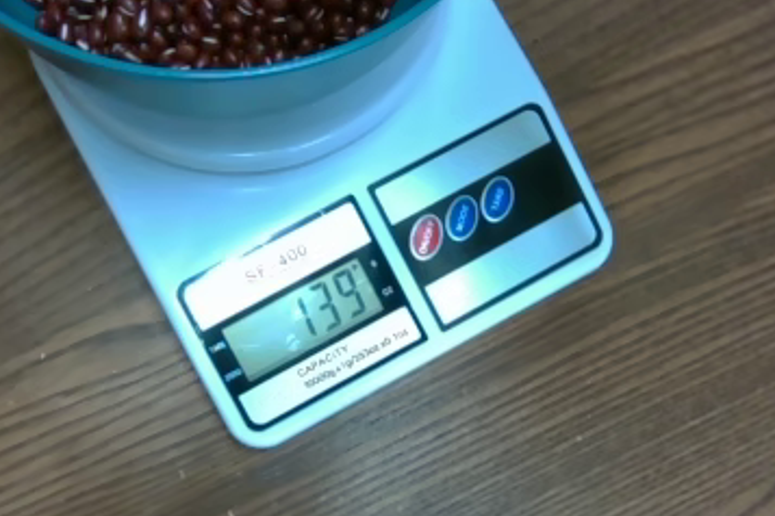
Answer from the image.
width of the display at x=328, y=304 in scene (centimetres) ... 2.0
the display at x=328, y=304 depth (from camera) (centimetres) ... 23.7
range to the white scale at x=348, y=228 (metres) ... 0.237
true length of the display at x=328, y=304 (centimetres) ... 5.1
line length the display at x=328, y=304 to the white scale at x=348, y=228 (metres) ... 0.026
